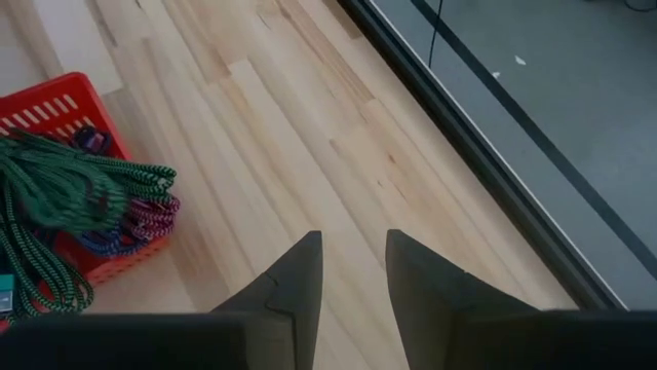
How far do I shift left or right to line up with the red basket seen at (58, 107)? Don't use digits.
Left two hundred twenty millimetres.
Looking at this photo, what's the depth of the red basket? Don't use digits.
Two hundred fifty-seven millimetres.
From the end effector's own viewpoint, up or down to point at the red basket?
Up.
